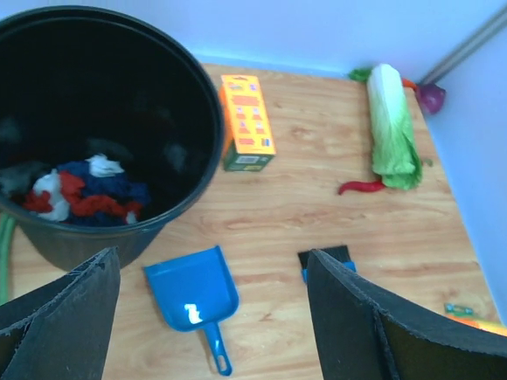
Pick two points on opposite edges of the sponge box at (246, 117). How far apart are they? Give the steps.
Real size: about 17.3 cm
Opposite edges: (245, 75), (249, 170)
Apparent size = sqrt((249 - 245)^2 + (170 - 75)^2) = 95 px
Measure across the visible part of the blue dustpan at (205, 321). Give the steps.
Real size: about 18.3 cm
Opposite edges: (181, 257), (226, 374)
Apparent size = sqrt((226 - 181)^2 + (374 - 257)^2) = 125 px
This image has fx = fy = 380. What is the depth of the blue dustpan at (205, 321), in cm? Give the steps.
Distance = focal length * real size / apparent size = 380 * 18.3 / 125 = 55.6 cm
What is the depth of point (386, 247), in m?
0.725
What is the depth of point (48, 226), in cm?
28.4
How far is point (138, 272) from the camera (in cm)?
56.1
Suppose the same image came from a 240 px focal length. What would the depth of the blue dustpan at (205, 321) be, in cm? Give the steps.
Distance = focal length * real size / apparent size = 240 * 18.3 / 125 = 35.1 cm
